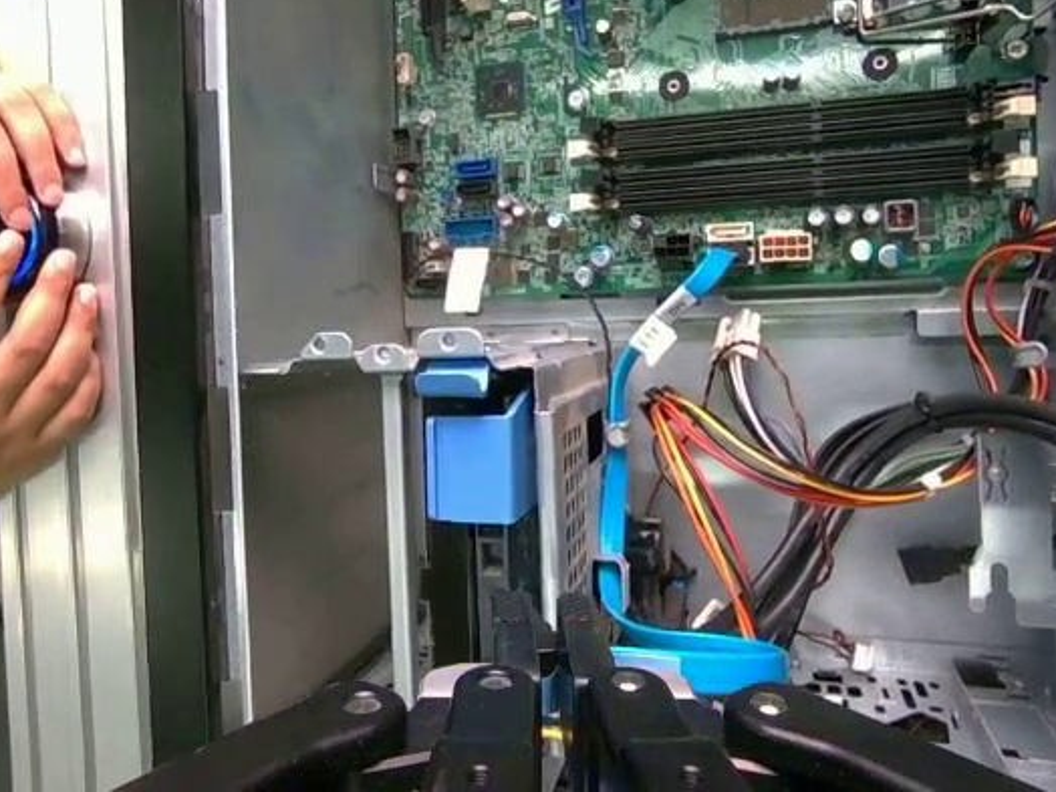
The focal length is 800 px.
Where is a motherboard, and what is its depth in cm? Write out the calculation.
Pixel: (657, 65)
Opposite edges: (396, 60), (1036, 60)
Apparent size = 1036 - 396 = 640 px
Physical size: about 24.9 cm
Distance = focal length * physical size / apparent size = 800 * 24.9 / 640 = 31.1 cm
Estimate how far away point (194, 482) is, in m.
0.203
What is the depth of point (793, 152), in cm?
30.5
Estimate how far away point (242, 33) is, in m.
0.259
